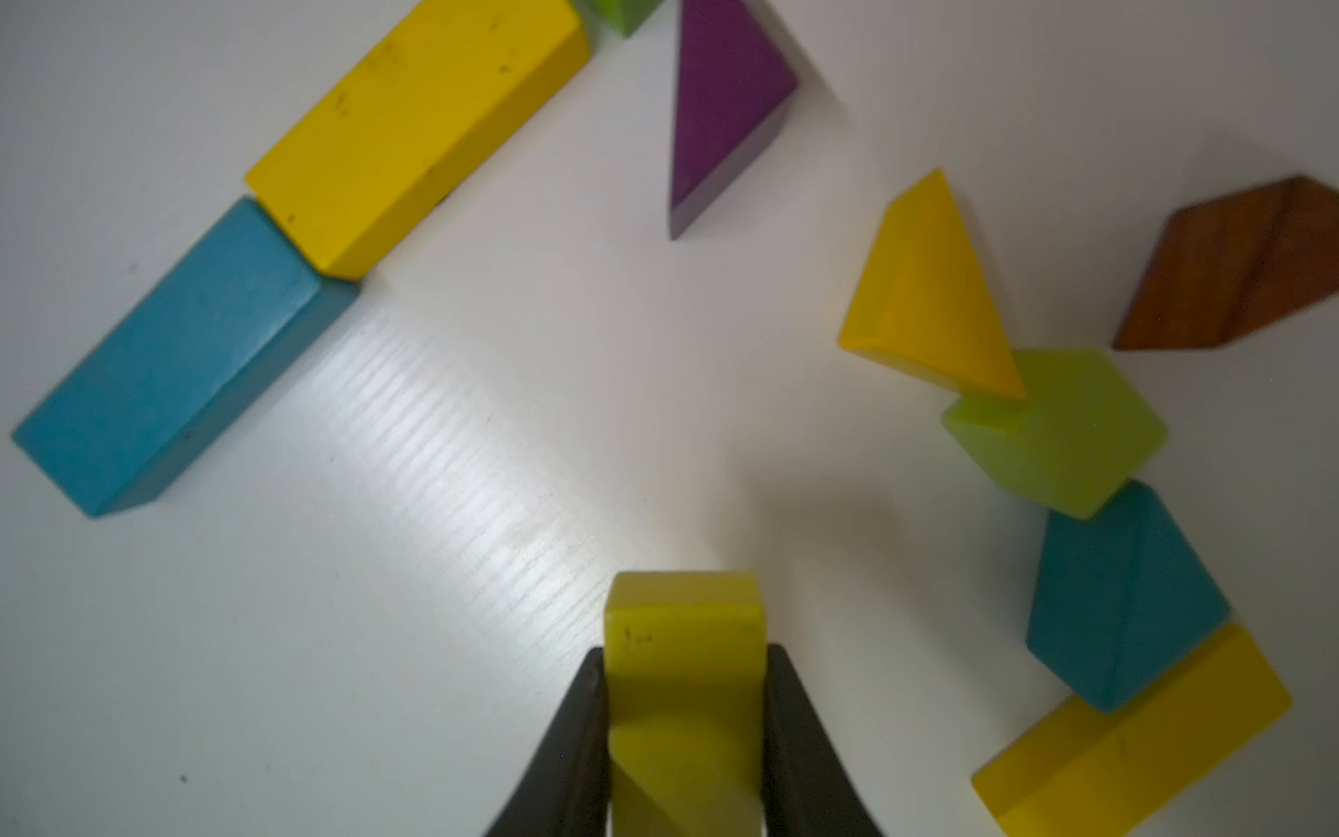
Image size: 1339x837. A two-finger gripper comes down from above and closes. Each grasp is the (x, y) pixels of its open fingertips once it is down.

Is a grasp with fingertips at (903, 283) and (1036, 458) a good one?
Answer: No

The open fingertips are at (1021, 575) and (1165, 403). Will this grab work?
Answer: No

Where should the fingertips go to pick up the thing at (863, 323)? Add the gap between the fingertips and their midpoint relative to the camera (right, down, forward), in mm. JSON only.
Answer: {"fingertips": [[877, 457], [1047, 264]], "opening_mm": 70, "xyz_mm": [81, -13, 136]}

